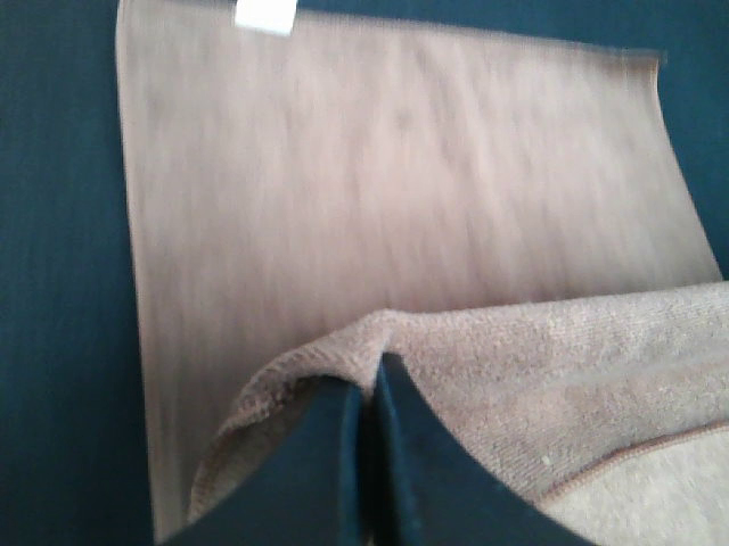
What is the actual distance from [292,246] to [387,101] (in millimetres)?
97

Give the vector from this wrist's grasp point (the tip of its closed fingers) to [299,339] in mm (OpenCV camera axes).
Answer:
(-25, 5, 103)

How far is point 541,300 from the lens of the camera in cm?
27.7

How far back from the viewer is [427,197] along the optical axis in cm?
27.2

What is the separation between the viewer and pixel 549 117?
0.324 meters

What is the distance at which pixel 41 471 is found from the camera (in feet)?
0.591

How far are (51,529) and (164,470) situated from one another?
0.036m

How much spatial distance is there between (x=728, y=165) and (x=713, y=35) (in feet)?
0.393

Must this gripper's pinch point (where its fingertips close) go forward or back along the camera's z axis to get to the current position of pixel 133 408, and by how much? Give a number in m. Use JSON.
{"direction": "forward", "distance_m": 0.075}

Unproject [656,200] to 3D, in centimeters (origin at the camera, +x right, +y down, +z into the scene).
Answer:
(17.3, -2.8, 33.5)

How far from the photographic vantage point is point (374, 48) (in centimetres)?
29.3

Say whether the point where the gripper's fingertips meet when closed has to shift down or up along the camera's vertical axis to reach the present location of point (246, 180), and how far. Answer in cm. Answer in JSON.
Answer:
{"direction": "up", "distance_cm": 6.1}

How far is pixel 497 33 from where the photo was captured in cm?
33.5

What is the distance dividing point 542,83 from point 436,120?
0.085 meters

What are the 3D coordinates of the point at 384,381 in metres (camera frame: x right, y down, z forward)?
(0.004, 0.024, 0.102)

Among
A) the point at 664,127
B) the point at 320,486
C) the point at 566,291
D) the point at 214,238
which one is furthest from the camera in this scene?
the point at 664,127

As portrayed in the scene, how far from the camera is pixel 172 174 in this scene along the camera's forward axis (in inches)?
8.98

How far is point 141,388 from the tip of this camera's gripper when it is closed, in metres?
0.111

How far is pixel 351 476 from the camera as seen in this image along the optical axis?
0.077 meters

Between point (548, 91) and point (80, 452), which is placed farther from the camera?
point (548, 91)

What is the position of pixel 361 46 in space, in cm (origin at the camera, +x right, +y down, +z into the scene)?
(0.0, -10.4, 29.1)

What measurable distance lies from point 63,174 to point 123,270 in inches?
1.82

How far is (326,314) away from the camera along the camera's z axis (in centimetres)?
23.2

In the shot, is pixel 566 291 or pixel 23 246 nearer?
pixel 23 246

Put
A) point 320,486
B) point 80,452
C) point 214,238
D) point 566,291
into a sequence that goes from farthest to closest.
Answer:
point 566,291 → point 214,238 → point 80,452 → point 320,486

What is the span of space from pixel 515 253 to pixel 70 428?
0.204 metres

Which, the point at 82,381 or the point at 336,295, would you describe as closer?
the point at 82,381
